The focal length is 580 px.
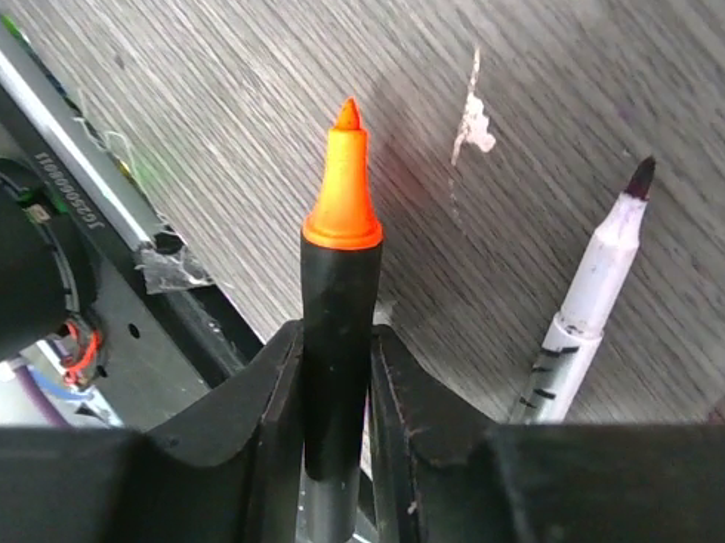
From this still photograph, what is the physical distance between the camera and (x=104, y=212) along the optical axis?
7.71 inches

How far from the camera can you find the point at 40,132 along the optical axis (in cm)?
19.6

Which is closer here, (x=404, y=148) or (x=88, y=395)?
(x=404, y=148)

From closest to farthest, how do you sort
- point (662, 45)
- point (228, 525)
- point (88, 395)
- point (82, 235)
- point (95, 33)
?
1. point (228, 525)
2. point (662, 45)
3. point (95, 33)
4. point (82, 235)
5. point (88, 395)

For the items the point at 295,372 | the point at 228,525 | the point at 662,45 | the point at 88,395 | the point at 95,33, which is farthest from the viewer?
the point at 88,395

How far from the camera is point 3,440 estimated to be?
3.4 centimetres

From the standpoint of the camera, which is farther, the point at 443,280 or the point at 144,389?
the point at 144,389

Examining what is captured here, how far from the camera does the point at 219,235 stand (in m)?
0.17

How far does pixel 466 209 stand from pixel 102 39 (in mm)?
116

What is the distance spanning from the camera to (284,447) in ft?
0.33

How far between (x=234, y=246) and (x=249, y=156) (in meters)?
0.03

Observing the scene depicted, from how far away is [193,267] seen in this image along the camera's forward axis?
0.19 meters

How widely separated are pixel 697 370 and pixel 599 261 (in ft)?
0.10

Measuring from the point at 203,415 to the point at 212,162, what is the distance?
9.2 centimetres

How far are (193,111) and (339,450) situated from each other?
9.6 centimetres

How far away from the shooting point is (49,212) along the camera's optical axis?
0.19m

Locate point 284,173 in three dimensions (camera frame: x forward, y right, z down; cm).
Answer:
(14.7, -2.0, -2.5)

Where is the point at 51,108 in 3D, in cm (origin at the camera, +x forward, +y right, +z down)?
(18.9, -10.4, -5.4)

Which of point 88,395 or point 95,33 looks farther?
point 88,395

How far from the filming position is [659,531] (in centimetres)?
3.2

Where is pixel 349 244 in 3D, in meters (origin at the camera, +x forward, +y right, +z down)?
(0.111, -0.002, -0.005)

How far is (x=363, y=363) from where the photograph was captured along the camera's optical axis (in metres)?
0.13

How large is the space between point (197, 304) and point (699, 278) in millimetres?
144
